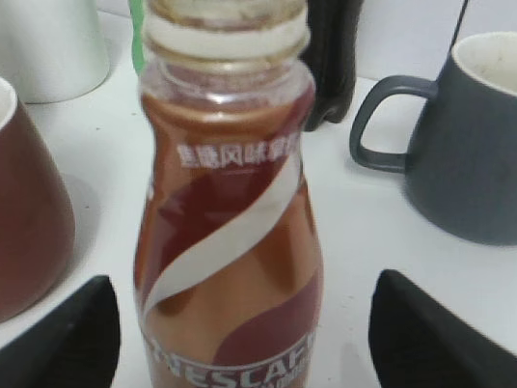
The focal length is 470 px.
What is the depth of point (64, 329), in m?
0.091
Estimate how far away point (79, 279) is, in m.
0.219
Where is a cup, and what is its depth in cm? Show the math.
Pixel: (478, 164)
Edge pixels: (454, 46), (454, 234)
Apparent span = 234 - 46 = 188 px
Physical span: about 9.1 cm
Distance from the camera = focal length * physical span / apparent span = 470 * 9.1 / 188 = 22.8 cm
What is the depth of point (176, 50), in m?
0.082
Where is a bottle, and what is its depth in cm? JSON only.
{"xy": [228, 258], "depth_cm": 10.6}
